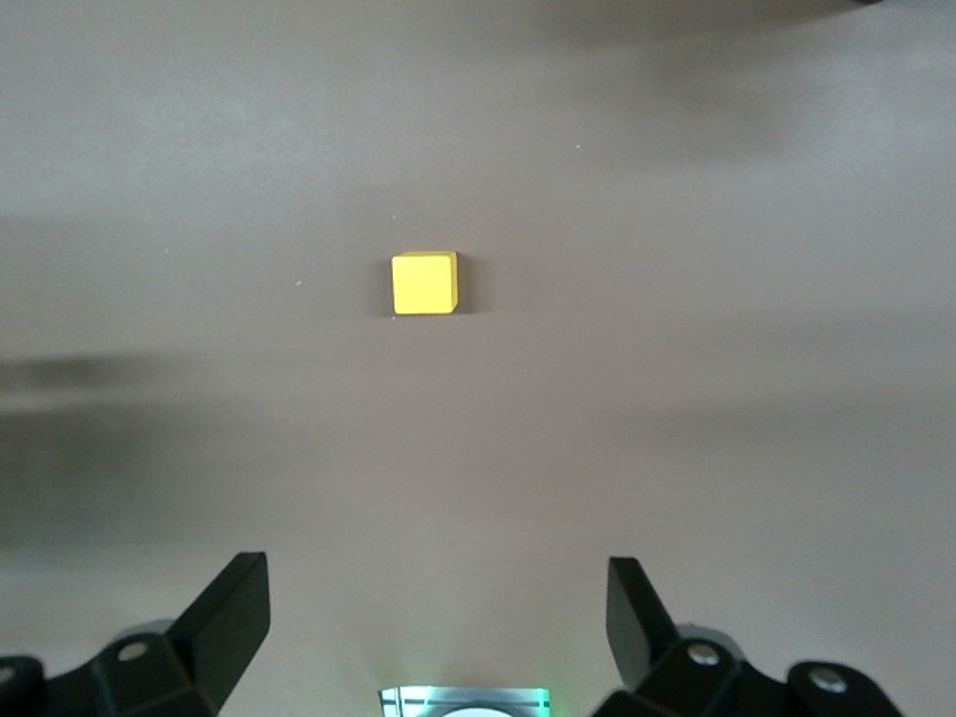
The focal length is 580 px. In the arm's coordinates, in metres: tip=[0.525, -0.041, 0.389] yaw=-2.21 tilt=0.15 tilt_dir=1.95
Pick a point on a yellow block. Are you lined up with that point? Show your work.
Yellow block: pixel (423, 283)
Going straight down, the gripper lands at: (498, 323)
Gap right in the picture: about -0.061 m
Gap up in the picture: about 0.045 m
Picture right, in the arm's axes = (cos(yaw), sin(yaw)) = (cos(-2.21), sin(-2.21)) = (-0.597, -0.803)
Picture up, in the arm's axes = (-sin(yaw), cos(yaw)) = (0.803, -0.597)
Move = gap right * picture right + gap up * picture up = -0.061 * (-0.597, -0.803) + 0.045 * (0.803, -0.597) = (0.073, 0.022) m
Target = tip + move = (0.525, -0.041) + (0.073, 0.022) = (0.598, -0.019) m
Length of the move = sqrt(0.073^2 + 0.022^2) = 0.076 m
Lined up (within 0.02 m)? 0.076 >= 0.02, so no
